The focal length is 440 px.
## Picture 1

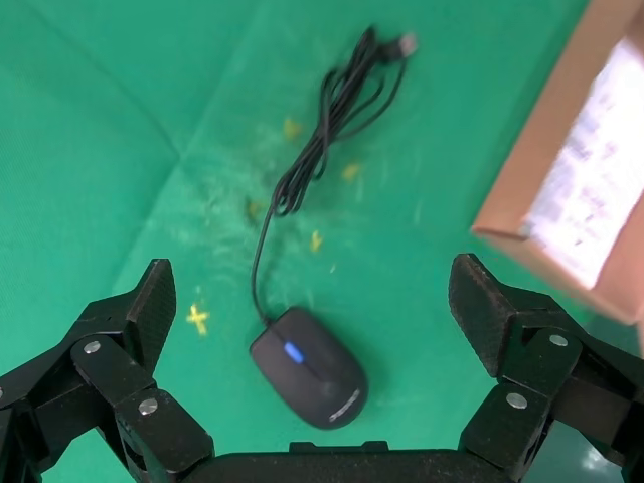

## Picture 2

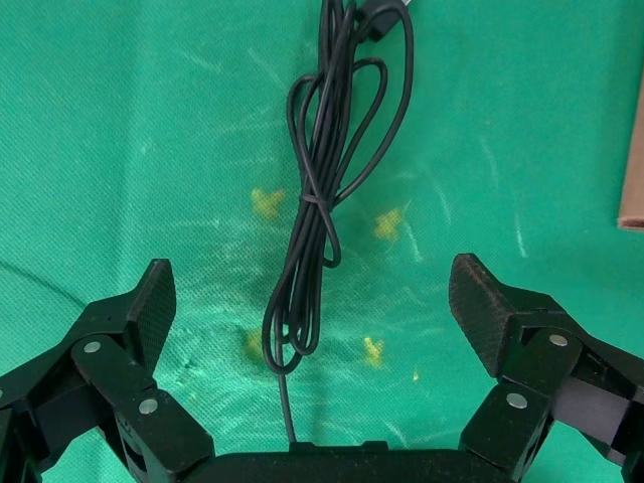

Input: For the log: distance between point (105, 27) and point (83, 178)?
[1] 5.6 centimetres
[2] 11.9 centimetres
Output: 1
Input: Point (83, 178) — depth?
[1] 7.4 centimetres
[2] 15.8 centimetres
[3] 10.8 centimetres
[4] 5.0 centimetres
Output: 2
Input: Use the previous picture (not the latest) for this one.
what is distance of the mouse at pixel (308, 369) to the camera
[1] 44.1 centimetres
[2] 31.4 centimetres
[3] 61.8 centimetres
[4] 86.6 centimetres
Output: 2
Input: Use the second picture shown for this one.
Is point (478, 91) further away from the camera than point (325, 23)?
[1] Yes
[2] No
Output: 1
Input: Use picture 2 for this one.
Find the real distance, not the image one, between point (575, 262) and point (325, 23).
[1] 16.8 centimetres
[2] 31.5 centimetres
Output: 1
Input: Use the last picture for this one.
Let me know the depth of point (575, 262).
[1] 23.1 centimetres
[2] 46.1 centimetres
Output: 1
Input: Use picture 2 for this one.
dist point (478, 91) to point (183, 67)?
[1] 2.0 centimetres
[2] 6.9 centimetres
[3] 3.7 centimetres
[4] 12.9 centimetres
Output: 4
